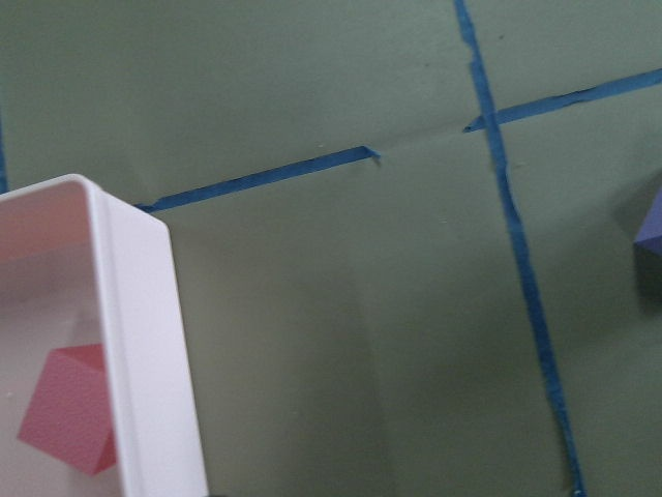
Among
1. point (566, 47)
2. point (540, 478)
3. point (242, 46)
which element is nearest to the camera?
point (540, 478)

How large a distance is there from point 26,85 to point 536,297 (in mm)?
449

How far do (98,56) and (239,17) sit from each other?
127 mm

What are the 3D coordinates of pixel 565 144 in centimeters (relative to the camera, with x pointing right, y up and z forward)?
(16.1, 7.1, 33.0)

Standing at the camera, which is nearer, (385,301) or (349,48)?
(385,301)

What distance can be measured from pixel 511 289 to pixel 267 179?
0.635 ft

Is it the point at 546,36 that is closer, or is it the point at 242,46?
the point at 546,36

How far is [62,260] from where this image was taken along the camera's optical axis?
1.265ft

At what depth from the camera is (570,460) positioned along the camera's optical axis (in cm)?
30.8

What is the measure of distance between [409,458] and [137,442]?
17.5 centimetres

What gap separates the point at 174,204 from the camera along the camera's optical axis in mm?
376

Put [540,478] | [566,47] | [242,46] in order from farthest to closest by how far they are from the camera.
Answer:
[242,46]
[566,47]
[540,478]

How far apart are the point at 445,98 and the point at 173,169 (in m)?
0.22

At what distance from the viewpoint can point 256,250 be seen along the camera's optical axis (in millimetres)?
360

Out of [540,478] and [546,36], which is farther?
[546,36]

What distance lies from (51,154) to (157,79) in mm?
111

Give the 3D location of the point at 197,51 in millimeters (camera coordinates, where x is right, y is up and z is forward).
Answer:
(-110, 159, 387)

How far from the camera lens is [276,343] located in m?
0.35

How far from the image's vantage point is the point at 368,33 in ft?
1.19

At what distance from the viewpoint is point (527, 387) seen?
1.041 feet

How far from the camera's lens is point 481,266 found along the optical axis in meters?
0.33

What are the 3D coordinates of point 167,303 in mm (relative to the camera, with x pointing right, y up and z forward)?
(-119, -41, 345)

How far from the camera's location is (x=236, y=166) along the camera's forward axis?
1.215 ft
